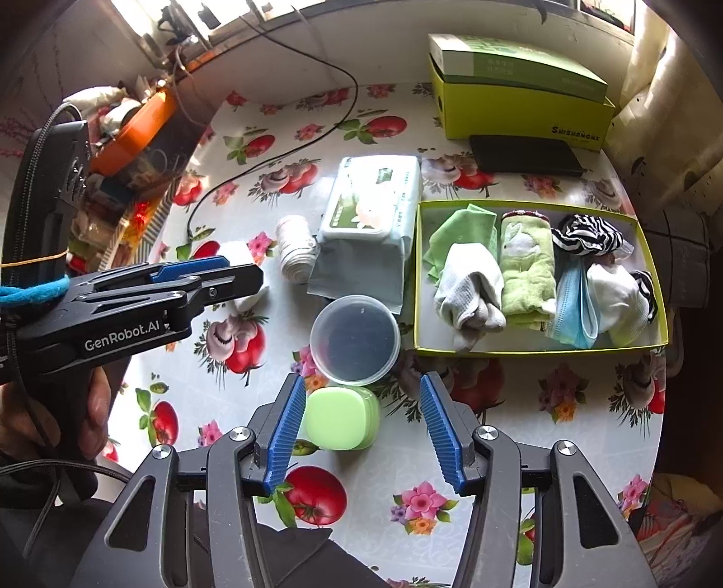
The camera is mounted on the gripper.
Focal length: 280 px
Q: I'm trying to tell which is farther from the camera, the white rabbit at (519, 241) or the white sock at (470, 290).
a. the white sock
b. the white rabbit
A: b
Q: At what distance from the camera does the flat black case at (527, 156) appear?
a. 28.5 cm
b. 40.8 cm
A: a
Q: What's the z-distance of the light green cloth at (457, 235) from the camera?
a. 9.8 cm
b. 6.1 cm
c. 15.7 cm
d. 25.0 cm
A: d
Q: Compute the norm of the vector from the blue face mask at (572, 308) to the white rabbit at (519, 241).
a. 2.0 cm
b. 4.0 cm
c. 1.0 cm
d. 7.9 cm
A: d
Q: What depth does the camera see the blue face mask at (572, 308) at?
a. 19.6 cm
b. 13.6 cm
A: a
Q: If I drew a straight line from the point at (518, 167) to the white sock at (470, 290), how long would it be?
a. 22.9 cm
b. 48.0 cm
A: a
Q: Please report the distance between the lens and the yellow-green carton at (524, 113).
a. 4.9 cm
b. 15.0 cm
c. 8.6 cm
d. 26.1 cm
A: d
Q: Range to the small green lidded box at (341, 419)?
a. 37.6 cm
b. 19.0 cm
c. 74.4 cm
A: b
